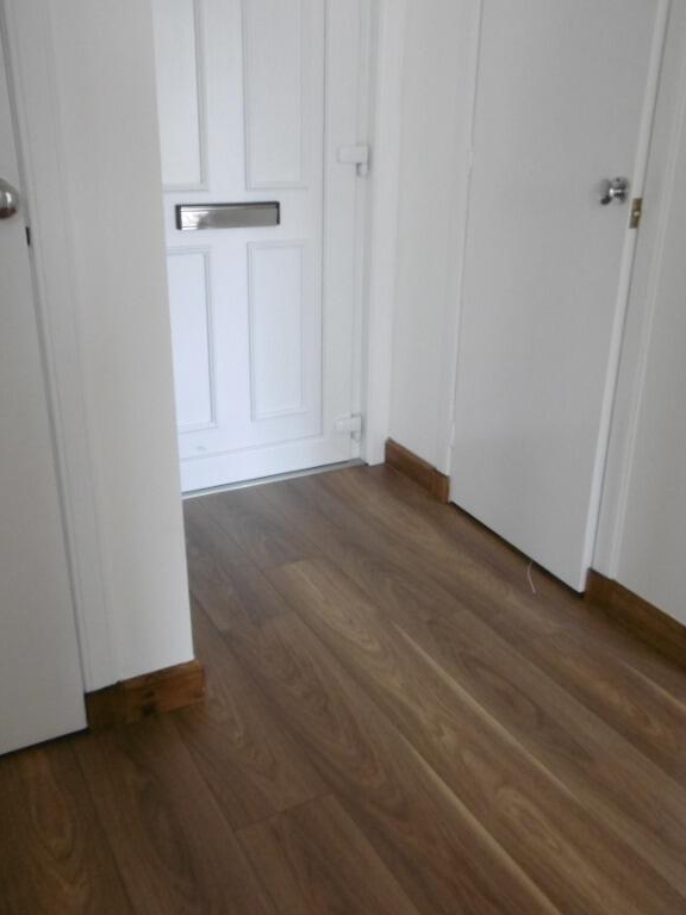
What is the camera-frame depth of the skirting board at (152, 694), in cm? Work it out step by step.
Edges: (85, 715), (205, 680)
True size parallel to the image plane ≈ 25.1 cm
Size in pixels = √((205 − 85)² + (715 − 680)²) = 125 px
Focal length ≈ 850 px
Distance = focal length × true size / size in pixels = 850 × 25.1 / 125 = 170.7 cm
